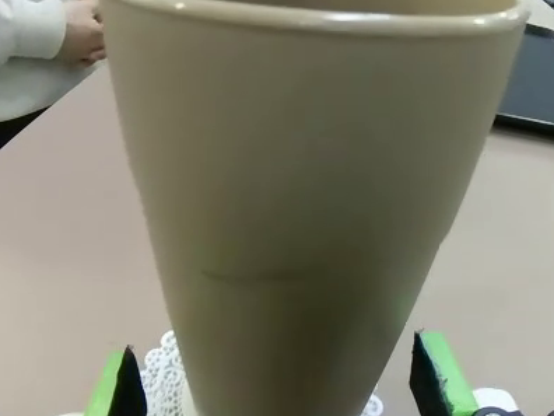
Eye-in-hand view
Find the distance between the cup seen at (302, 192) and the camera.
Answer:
8.3 centimetres.
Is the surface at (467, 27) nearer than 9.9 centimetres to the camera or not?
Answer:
Yes.
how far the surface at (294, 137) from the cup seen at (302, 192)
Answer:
1.0 centimetres.
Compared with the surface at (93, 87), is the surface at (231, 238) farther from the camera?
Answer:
No.
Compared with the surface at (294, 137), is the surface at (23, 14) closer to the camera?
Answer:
No.
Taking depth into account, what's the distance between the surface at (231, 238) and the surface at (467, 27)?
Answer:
5.5 centimetres.
